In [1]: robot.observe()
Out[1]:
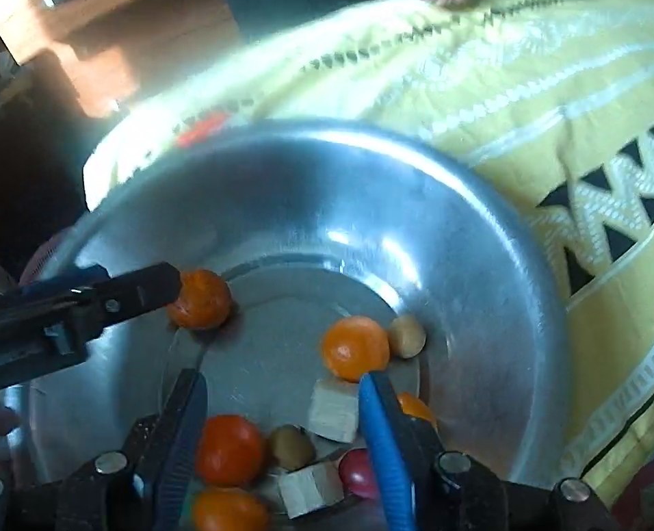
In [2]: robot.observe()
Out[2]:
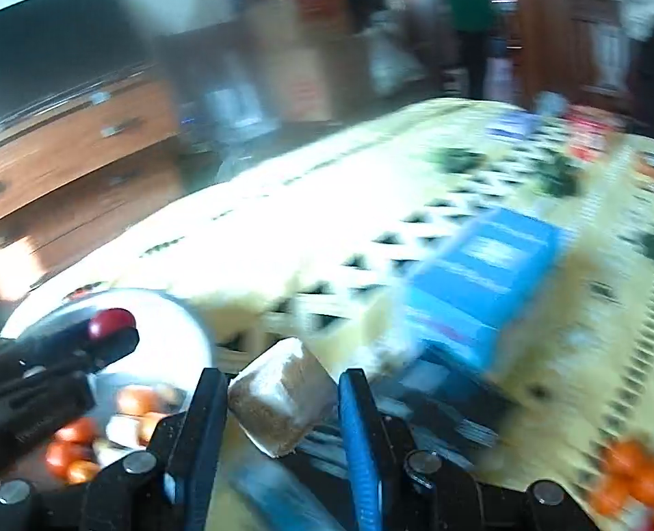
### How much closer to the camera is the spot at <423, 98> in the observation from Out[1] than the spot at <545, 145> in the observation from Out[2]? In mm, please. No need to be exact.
498 mm.

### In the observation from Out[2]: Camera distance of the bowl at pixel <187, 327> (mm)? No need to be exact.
401 mm.

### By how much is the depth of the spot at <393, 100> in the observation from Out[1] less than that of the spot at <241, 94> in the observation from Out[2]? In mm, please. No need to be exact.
1257 mm.

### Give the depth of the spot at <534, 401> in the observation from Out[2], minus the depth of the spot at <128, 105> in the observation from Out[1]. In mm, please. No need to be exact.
-606 mm.

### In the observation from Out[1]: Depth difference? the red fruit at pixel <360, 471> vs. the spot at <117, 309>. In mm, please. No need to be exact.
45 mm.

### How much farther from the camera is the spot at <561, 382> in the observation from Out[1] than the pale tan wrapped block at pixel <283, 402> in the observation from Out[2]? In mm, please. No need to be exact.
42 mm.

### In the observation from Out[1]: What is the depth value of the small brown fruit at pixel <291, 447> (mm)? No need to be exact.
202 mm.

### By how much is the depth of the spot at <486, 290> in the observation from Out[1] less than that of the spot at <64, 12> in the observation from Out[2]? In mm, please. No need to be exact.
922 mm.

